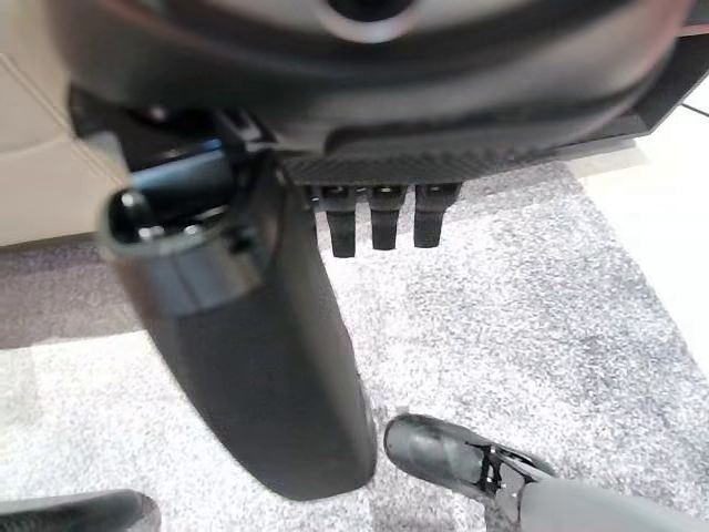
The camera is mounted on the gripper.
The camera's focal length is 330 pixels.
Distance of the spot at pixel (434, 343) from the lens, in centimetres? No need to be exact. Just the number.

44

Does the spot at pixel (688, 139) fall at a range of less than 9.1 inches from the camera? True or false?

false

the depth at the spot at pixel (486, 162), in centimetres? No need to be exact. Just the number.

7

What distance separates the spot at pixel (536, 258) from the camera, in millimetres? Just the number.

483

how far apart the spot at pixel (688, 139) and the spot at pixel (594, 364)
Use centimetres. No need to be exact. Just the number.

46

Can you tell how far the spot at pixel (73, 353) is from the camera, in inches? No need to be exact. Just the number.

17

